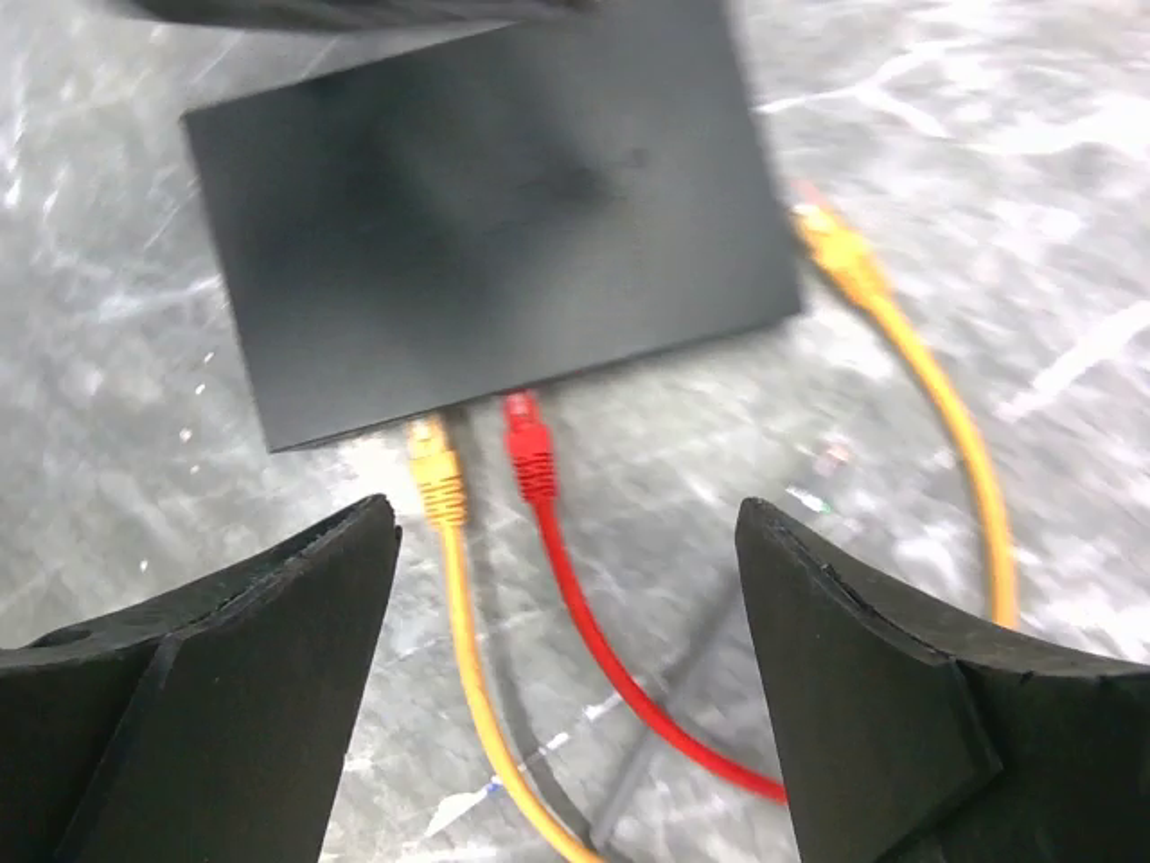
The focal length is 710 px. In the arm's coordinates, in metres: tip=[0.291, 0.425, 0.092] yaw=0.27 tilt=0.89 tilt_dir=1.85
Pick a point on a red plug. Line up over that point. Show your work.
Red plug: pixel (529, 435)
Where the gripper would land: (577, 489)
Error right in the image ≈ -0.013 m
Error up in the image ≈ 0.016 m
Image right, in the arm's axes = (cos(yaw), sin(yaw)) = (cos(0.27), sin(0.27)) = (0.964, 0.267)
Image up, in the arm's axes = (-sin(yaw), cos(yaw)) = (-0.267, 0.964)
Move = error right * image right + error up * image up = -0.013 * (0.964, 0.267) + 0.016 * (-0.267, 0.964) = (-0.017, 0.012) m
New position = tip + move = (0.291, 0.425) + (-0.017, 0.012) = (0.274, 0.437) m
Distance to move = sqrt((-0.017)^2 + 0.012^2) = 0.021 m
Lined up before moving (within 0.02 m)? 0.021 >= 0.02, so no
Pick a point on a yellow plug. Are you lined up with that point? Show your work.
Yellow plug: pixel (437, 471)
Where the gripper would land: (577, 489)
Error right in the image ≈ -0.040 m
Error up in the image ≈ 0.006 m
Image right, in the arm's axes = (cos(yaw), sin(yaw)) = (cos(0.27), sin(0.27)) = (0.964, 0.267)
Image up, in the arm's axes = (-sin(yaw), cos(yaw)) = (-0.267, 0.964)
Move = error right * image right + error up * image up = -0.040 * (0.964, 0.267) + 0.006 * (-0.267, 0.964) = (-0.040, -0.005) m
New position = tip + move = (0.291, 0.425) + (-0.040, -0.005) = (0.251, 0.420) m
Distance to move = sqrt((-0.040)^2 + (-0.005)^2) = 0.040 m
Lined up (within 0.02 m)? 0.040 >= 0.02, so no
